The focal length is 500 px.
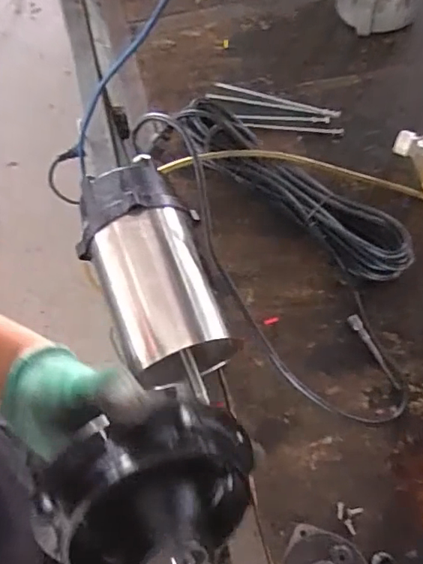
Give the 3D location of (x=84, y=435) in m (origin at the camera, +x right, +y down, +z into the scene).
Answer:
(-0.074, 0.091, 0.300)

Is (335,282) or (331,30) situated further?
(331,30)

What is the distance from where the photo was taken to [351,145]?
0.720m

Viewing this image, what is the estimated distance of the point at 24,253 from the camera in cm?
172.5

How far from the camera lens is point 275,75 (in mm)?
779

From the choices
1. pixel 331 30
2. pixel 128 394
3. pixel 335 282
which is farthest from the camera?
pixel 331 30

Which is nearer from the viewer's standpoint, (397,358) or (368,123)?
(397,358)

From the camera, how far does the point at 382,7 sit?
74.2cm

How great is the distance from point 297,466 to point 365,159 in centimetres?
44.0

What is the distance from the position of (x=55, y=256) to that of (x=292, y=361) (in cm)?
128.5

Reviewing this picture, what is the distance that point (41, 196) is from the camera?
1.768m

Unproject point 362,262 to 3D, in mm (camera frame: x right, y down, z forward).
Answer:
(184, -24, 591)

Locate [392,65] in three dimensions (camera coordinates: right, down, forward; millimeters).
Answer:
(287, -341, 771)

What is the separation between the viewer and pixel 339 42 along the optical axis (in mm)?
799

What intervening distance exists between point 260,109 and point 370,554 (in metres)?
0.597

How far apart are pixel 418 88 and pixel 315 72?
0.161 metres

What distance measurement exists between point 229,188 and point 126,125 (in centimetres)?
33.8

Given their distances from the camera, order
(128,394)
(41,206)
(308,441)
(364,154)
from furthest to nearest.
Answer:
(41,206) → (364,154) → (308,441) → (128,394)

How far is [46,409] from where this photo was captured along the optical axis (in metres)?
0.346

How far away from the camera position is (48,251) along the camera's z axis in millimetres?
1711

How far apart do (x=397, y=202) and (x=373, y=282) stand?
134 millimetres

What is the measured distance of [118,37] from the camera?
85.0 centimetres

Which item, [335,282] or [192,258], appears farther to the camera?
[335,282]
